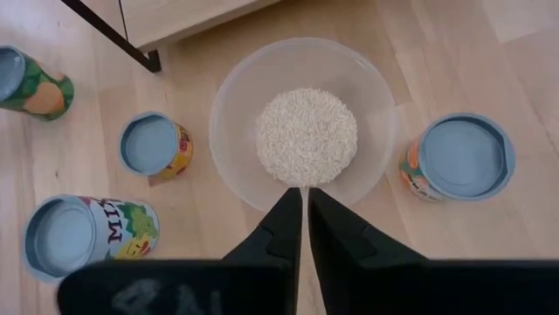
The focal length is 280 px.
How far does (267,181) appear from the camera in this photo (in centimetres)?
25.9

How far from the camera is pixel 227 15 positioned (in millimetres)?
279

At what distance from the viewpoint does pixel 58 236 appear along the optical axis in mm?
224

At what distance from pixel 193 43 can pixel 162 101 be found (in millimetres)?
76

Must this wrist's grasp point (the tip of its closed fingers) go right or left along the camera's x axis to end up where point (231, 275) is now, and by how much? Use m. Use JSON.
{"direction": "left", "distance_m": 0.016}

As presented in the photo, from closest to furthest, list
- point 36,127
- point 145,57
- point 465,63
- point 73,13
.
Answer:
point 465,63
point 145,57
point 36,127
point 73,13

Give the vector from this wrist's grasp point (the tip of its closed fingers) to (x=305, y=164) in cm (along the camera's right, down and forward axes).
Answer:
(1.3, -1.2, 15.3)

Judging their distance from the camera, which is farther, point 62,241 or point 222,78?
point 222,78

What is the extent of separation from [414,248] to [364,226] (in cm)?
20.7

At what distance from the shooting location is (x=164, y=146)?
272 millimetres

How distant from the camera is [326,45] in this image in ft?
0.823

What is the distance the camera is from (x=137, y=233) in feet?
0.840

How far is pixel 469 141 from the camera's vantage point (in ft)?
0.671

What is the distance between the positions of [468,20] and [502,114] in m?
0.100

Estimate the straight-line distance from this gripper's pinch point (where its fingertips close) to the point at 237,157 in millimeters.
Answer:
151

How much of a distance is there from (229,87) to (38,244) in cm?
19.9

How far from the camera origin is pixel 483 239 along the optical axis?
0.790 ft

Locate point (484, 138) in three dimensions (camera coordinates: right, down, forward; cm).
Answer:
(14.7, -1.3, 20.3)

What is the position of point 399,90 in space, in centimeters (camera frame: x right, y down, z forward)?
(11.7, -6.4, 27.8)

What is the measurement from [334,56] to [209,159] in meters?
0.159

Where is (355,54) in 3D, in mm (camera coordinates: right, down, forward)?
(65, -87, 245)

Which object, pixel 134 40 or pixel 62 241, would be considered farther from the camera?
pixel 134 40

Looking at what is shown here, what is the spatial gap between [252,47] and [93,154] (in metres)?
0.215

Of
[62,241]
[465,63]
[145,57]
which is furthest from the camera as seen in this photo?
[145,57]

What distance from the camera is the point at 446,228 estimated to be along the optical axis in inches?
9.74

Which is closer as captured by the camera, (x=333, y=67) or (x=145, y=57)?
(x=333, y=67)

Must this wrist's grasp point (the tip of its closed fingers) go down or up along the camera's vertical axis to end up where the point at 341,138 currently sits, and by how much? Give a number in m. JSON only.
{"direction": "up", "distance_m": 0.035}
